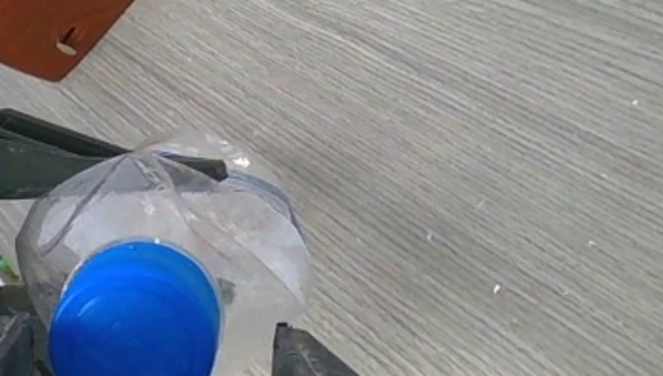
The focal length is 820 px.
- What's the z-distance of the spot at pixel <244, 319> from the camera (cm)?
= 17.6
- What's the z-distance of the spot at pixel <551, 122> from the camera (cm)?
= 31.7
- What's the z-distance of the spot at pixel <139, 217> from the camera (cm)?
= 17.5
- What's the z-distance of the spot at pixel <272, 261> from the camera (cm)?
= 19.0
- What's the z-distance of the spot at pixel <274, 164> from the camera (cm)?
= 39.1
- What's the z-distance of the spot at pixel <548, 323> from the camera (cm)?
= 30.4
